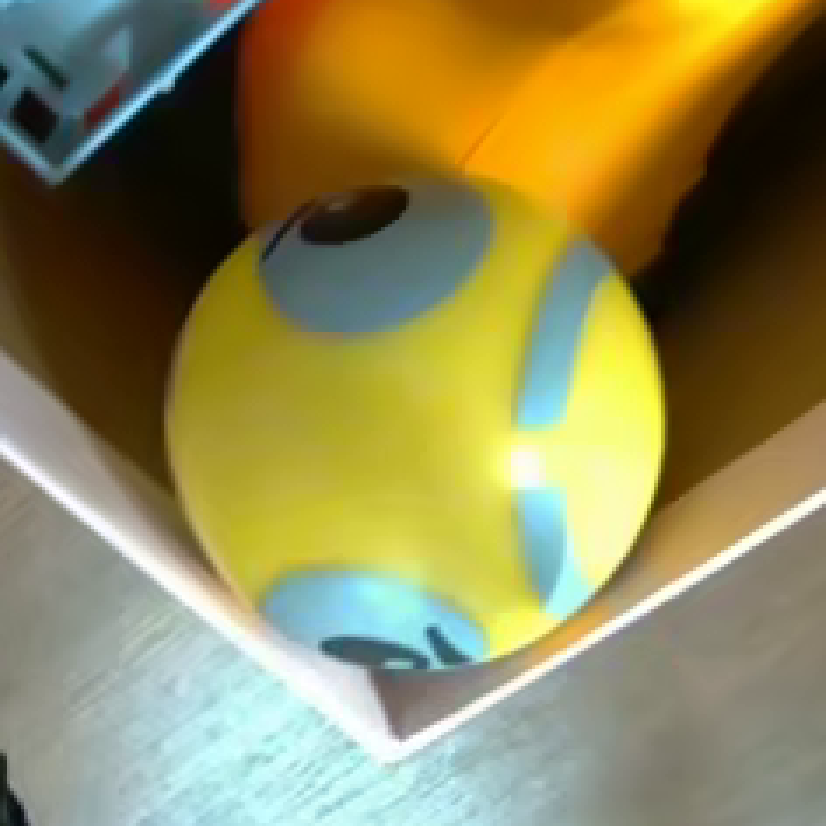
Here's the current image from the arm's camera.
### Is the yellow ball located at (x=421, y=390)'s width under 2.9 cm? Answer yes or no.
No

### How far back from the lens is the yellow ball located at (x=421, y=390)? Report lengths in cm.
~11.5 cm

### Find the depth of the orange-yellow toy located at (x=530, y=54). Report lengths in cm.
~14.1 cm

